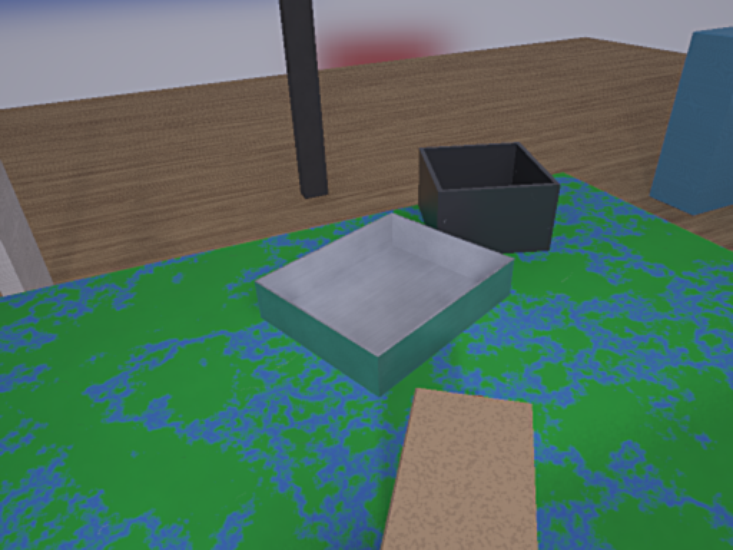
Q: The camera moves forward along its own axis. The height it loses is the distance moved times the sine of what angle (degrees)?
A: Around 32 deg.
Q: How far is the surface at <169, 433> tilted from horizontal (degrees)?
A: Around 0 deg.
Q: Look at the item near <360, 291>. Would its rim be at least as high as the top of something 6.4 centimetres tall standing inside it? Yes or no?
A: No.
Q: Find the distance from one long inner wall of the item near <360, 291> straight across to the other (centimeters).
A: Around 14.9 centimetres.
